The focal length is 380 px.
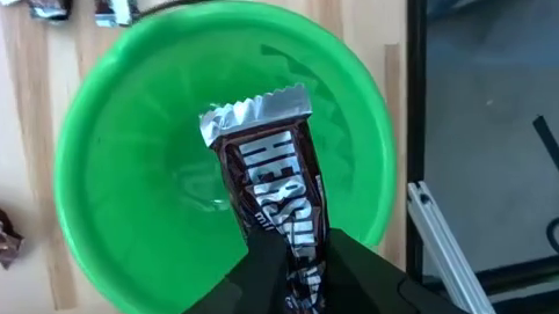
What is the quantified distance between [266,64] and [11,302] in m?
0.26

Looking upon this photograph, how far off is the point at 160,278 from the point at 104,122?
8.4cm

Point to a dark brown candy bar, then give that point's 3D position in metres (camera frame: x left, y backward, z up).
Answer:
(276,188), at (0.001, -0.101, -0.009)

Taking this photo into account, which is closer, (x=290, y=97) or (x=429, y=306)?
(x=429, y=306)

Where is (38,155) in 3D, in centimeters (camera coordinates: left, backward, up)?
(17.6, -26.8, 0.1)

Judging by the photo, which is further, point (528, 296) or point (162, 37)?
point (528, 296)

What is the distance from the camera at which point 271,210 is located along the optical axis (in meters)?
0.10

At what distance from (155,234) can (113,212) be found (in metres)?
0.03

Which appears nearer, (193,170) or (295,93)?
(295,93)

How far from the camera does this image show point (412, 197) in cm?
36.5

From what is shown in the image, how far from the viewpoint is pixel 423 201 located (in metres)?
0.37

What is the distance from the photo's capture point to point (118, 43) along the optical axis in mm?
152

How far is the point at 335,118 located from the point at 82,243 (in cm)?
14.8

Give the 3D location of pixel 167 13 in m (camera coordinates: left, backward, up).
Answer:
(0.047, -0.159, 0.060)

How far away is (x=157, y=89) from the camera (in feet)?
0.64

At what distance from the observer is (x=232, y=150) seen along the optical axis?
10.1 centimetres

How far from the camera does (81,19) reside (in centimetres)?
26.8

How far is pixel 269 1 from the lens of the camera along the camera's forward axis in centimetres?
30.7
